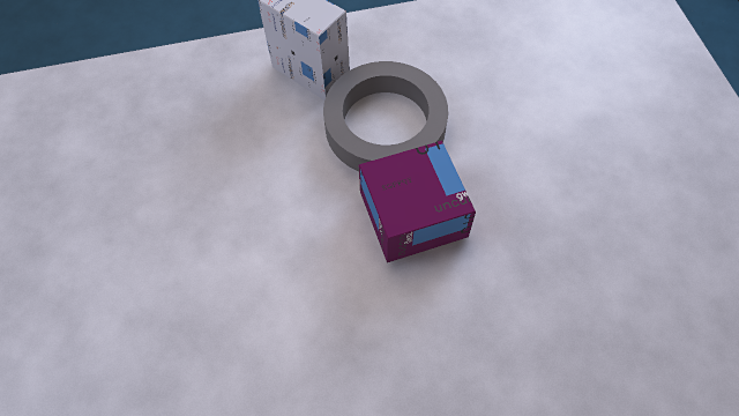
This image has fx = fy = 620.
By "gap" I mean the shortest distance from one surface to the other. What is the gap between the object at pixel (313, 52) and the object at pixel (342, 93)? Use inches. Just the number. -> 0.2
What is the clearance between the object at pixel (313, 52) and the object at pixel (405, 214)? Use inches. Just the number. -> 4.1
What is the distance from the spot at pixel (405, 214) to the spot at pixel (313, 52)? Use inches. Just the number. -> 6.6
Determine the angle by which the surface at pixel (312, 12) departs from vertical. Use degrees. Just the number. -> 90
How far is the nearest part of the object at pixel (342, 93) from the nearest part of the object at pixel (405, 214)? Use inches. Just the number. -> 0.2
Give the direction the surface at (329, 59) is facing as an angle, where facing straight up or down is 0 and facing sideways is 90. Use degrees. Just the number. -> 90
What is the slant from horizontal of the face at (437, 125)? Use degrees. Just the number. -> 1
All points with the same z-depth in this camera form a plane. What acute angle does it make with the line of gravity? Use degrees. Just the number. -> 61
